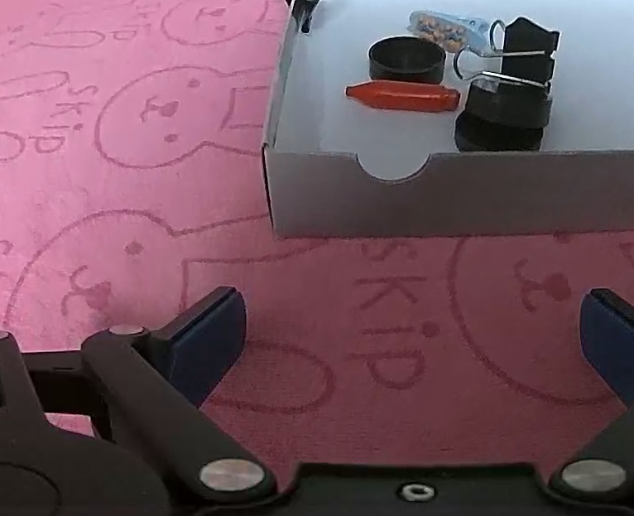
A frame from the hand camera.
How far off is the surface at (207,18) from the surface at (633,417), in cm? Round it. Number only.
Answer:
31
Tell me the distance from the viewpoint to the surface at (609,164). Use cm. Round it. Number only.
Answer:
16
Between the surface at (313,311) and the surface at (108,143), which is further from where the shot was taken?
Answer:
surface at (108,143)
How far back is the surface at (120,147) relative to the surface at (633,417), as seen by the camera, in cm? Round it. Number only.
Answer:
17
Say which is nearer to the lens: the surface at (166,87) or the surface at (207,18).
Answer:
surface at (166,87)
